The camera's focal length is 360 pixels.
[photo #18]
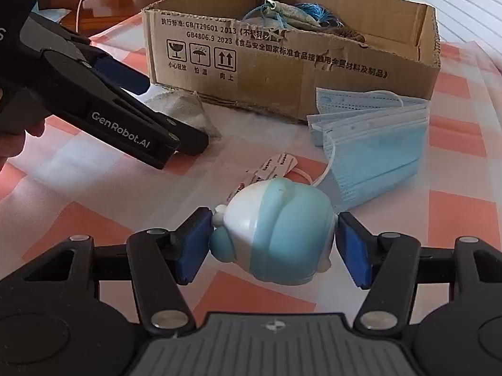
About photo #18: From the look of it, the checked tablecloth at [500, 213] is 216 millimeters from the camera.
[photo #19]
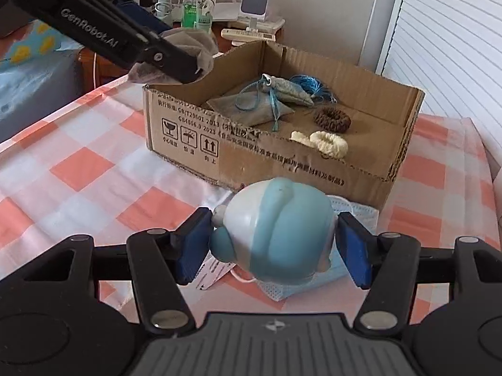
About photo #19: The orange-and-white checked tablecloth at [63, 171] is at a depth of 327 millimeters.
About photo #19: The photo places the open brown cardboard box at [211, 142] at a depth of 322 millimeters.
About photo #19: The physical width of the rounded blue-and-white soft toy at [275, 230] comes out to 45 millimeters.
